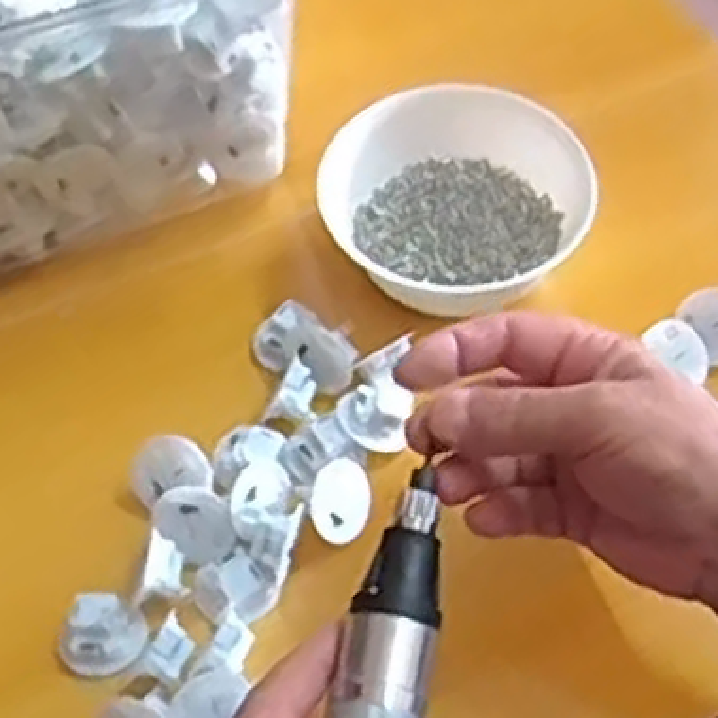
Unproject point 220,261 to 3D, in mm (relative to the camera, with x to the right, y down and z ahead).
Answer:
(-64, -44, 610)

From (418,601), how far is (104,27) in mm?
254

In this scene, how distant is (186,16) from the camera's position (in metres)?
0.50

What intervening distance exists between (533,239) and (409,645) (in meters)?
0.23

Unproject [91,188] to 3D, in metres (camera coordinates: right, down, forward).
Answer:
(-0.110, -0.070, 0.551)

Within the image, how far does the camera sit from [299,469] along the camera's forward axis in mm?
518

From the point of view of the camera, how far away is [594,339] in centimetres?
43.7

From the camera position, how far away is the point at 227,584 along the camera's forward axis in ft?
1.58

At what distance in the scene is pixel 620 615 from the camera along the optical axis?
0.48 m

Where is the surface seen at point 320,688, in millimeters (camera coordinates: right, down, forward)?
(-13, 105, 390)

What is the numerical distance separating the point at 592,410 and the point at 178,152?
0.797ft

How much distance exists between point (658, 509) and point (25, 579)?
0.950 ft

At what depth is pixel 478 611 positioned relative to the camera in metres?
0.50

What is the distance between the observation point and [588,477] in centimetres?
41.0

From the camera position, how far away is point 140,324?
1.979 ft

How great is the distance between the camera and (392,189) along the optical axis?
0.58m

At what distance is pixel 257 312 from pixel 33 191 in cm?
11.3
